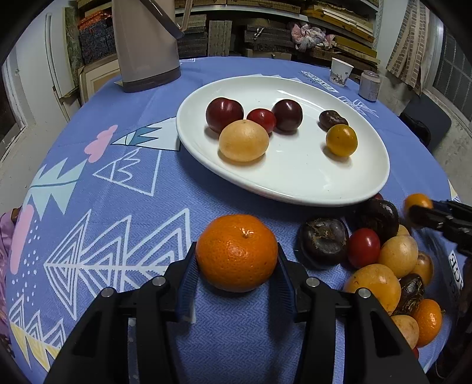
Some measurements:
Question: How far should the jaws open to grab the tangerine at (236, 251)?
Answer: About 0.045 metres

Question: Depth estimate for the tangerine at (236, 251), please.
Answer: About 0.087 metres

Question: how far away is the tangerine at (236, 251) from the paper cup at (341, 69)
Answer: About 0.586 metres

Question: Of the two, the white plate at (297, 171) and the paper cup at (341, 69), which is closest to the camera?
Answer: The white plate

